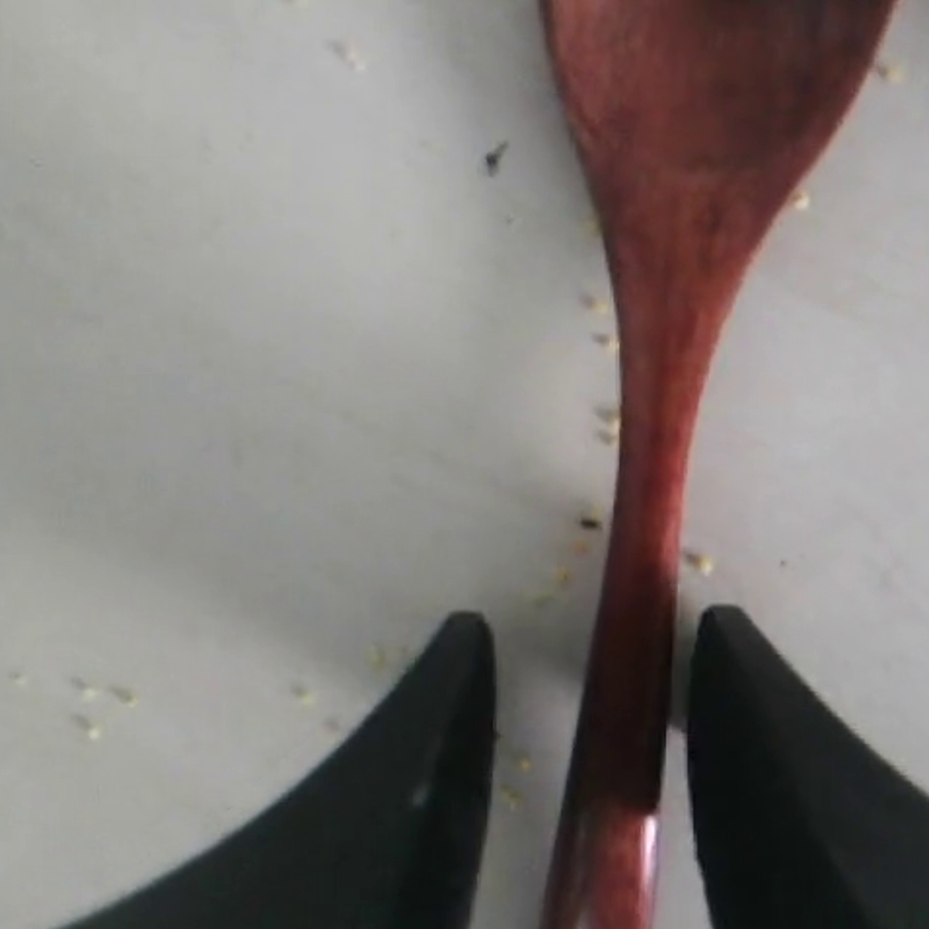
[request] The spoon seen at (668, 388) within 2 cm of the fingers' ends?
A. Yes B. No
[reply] B
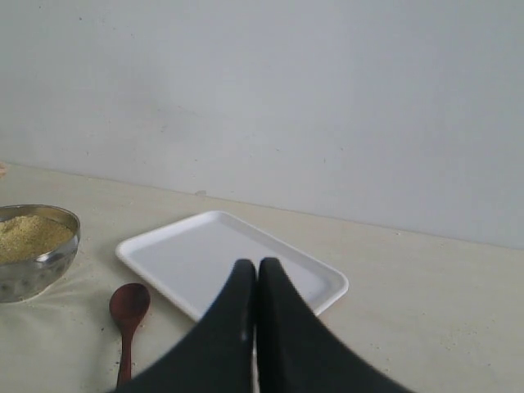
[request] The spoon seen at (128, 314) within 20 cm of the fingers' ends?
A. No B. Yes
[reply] A
